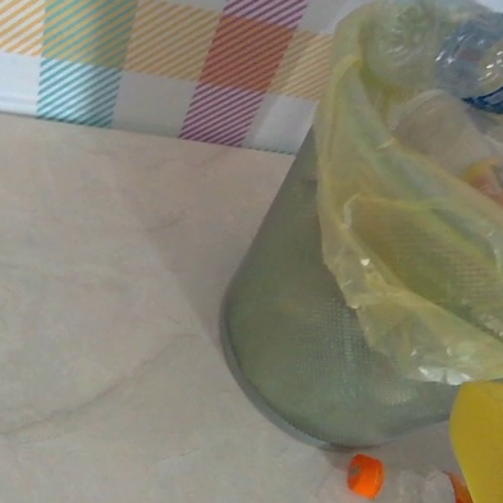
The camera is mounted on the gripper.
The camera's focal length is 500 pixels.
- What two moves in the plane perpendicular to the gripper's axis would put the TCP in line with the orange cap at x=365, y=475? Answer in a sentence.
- It's 14 centimetres right and 28 centimetres down in the gripper's frame.
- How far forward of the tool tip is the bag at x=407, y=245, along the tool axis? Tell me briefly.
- 14 centimetres or so.
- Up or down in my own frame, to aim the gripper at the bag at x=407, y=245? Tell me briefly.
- It's down.
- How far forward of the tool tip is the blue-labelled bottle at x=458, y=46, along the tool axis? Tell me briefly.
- 26 centimetres or so.
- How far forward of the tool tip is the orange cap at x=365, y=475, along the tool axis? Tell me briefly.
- 20 centimetres or so.
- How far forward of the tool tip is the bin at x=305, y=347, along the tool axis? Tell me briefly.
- 21 centimetres or so.
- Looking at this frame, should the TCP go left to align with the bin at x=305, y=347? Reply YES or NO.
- NO
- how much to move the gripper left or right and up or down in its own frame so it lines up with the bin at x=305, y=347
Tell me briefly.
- The gripper should go 8 centimetres right and 16 centimetres down.
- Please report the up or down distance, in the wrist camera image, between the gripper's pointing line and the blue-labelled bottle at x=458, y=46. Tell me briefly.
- Offset is 3 centimetres up.
